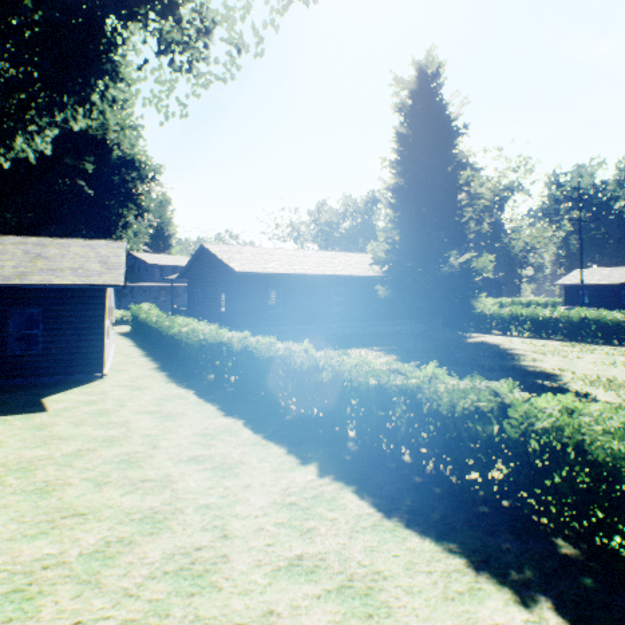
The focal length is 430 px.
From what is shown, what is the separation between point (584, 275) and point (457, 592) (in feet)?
212

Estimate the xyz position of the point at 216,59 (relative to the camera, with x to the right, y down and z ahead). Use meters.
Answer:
(-3.19, -8.43, 13.46)

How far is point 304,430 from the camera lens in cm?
1065

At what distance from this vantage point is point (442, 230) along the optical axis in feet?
93.8

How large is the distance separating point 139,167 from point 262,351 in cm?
2954

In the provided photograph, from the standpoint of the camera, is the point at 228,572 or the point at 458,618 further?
the point at 228,572

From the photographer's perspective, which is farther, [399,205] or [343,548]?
[399,205]

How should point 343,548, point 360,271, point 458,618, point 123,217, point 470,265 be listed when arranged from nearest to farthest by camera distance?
point 458,618 < point 343,548 < point 470,265 < point 360,271 < point 123,217

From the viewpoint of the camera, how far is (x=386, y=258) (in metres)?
28.7

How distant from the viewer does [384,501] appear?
23.4ft

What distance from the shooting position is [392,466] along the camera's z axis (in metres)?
7.90

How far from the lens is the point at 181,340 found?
1887 cm

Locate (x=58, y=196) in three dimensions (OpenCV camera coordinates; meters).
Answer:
(-18.21, -8.48, 30.27)

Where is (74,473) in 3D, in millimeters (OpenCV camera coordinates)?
(-4357, 2884, 8270)

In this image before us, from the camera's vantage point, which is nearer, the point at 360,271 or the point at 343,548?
the point at 343,548

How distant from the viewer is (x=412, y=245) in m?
28.4

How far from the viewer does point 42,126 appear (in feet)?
46.5

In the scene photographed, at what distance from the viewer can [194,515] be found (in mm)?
6735

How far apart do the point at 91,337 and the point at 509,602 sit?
1591 centimetres

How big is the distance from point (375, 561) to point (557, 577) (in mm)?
2102

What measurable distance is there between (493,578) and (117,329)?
38.1m

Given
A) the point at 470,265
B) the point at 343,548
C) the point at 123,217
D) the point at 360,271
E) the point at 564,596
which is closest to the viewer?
the point at 564,596

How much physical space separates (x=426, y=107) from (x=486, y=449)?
27063 mm
